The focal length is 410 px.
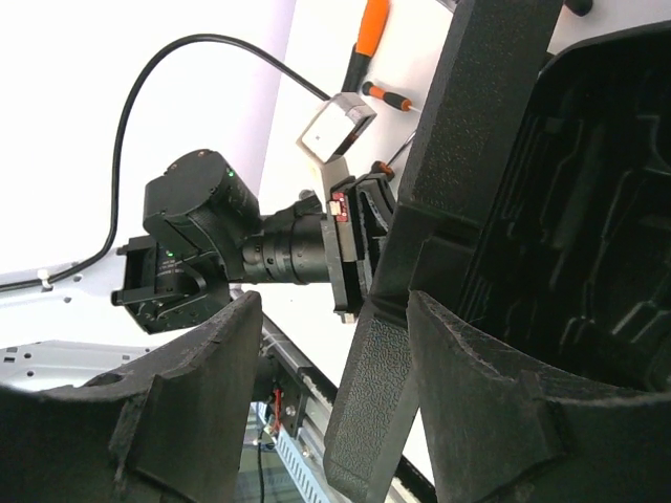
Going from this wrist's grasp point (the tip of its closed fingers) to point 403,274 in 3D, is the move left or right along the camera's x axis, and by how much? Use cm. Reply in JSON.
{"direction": "right", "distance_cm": 2.8}

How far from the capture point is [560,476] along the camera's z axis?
0.06 m

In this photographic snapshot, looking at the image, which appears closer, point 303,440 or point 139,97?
point 303,440

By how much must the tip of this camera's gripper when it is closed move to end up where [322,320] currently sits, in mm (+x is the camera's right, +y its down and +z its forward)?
(-18, 68, 355)

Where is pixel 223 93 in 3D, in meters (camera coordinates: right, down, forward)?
(-0.218, -0.299, 0.773)

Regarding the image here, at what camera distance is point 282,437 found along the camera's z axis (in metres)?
0.55

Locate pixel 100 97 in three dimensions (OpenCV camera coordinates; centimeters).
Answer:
(-40.3, -25.9, 68.4)

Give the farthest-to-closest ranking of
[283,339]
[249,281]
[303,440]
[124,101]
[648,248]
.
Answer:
[124,101], [283,339], [303,440], [249,281], [648,248]

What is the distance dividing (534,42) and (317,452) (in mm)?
462

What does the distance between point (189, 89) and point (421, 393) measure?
76.6 cm

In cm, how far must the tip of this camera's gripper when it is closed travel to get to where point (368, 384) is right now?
5.1

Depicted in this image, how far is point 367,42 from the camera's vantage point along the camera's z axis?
1.529 ft

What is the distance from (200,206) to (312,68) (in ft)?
1.49

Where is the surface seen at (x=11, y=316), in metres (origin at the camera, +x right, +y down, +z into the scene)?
(-0.255, 0.051, 0.315)

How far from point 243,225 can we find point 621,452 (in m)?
0.27

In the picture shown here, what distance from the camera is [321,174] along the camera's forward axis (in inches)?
10.48

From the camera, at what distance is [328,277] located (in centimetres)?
30.0

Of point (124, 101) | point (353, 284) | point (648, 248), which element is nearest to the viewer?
point (648, 248)

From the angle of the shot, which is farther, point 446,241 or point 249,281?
point 249,281

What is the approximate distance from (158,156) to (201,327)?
72.7 centimetres

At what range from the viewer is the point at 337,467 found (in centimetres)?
19.0

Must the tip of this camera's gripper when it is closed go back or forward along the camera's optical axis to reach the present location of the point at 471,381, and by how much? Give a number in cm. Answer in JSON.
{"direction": "back", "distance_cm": 6.8}

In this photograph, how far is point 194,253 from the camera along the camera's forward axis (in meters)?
0.29

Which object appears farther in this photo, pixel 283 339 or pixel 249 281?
pixel 283 339

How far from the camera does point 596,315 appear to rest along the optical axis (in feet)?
0.75

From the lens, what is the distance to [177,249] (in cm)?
28.9

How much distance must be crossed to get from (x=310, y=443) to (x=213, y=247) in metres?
0.31
